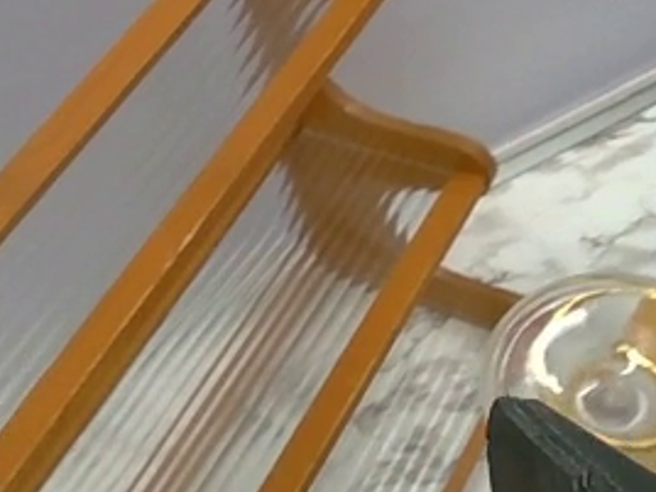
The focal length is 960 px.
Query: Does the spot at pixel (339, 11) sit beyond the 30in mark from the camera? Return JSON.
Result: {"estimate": false}
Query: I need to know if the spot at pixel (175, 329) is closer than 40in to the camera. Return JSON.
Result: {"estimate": true}
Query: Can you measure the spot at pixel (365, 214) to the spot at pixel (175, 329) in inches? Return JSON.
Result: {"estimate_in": 6.6}
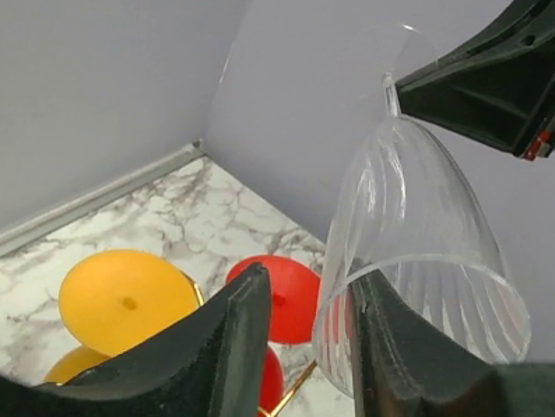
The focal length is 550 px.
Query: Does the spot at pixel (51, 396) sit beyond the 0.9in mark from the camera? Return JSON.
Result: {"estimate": true}
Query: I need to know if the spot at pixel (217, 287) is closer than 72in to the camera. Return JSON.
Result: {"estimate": true}
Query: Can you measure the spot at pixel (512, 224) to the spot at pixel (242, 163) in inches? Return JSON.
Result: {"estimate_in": 19.8}
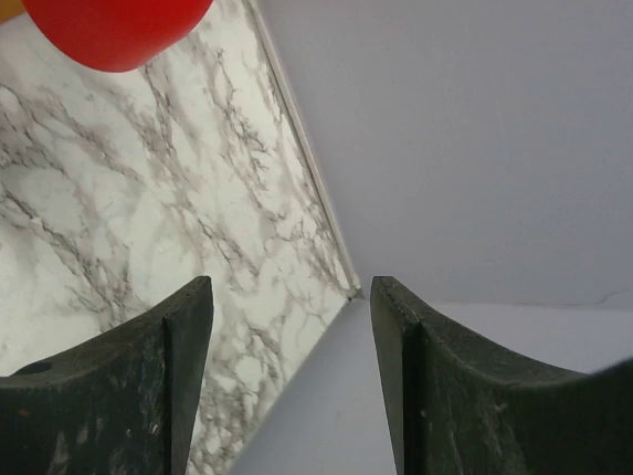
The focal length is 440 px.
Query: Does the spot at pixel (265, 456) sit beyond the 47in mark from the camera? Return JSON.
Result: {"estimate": false}
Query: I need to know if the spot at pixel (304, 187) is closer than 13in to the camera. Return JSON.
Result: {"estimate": false}
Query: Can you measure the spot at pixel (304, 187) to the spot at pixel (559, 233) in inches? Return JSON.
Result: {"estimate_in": 15.0}
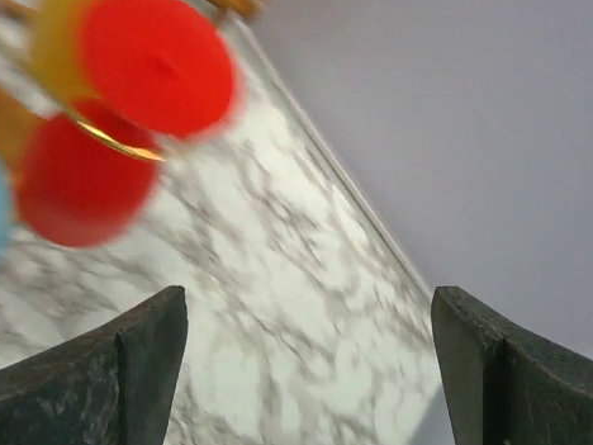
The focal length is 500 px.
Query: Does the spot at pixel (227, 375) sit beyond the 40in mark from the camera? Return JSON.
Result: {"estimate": false}
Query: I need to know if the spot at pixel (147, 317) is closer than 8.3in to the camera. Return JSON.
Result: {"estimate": true}
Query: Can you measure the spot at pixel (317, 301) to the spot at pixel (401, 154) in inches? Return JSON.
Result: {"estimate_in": 9.1}
